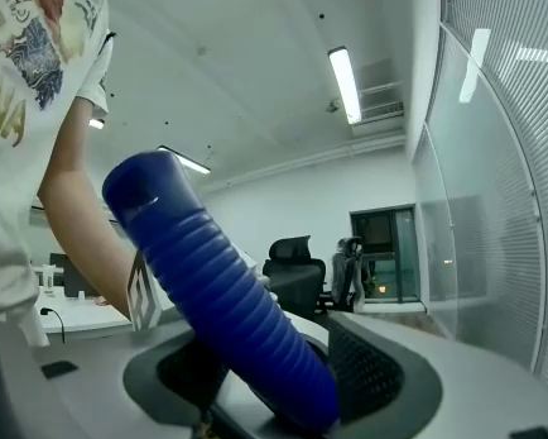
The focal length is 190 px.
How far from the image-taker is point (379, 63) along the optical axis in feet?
7.002

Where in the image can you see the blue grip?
(238,302)

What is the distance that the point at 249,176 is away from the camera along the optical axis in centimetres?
471.5

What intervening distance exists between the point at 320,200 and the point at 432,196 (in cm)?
213.7

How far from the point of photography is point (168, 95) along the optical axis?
2.509 meters

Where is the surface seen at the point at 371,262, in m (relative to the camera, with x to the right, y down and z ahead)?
(1.968, 0.867, 3.510)

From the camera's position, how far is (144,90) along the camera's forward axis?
230.7cm

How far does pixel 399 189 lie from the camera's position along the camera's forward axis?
3.105 meters

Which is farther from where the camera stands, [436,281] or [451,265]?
[436,281]

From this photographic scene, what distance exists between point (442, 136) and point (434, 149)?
319mm

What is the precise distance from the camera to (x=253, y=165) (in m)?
4.606

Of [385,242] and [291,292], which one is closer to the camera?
[291,292]

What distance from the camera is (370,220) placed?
353.7cm

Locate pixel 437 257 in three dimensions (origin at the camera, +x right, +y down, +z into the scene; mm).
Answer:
(2230, 518, 2078)

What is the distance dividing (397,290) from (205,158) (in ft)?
16.612

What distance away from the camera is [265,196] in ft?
14.953

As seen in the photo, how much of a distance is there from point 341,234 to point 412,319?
6.417ft

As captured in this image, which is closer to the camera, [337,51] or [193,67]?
[337,51]
